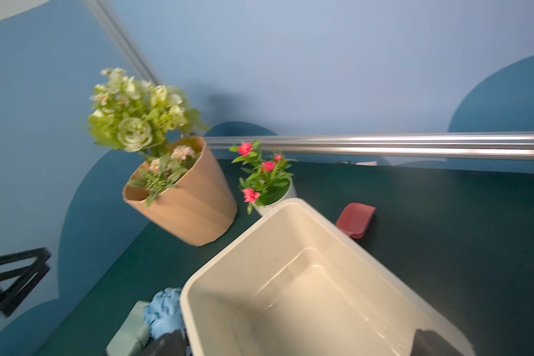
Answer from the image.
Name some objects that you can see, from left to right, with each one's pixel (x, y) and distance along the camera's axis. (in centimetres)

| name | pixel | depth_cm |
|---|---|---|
| white flower bouquet | [129, 114] | 47.5 |
| blue cloth | [163, 315] | 45.7 |
| peach flower pot | [202, 207] | 55.1 |
| pink flower plant | [268, 180] | 49.0 |
| red plastic scoop | [354, 220] | 48.4 |

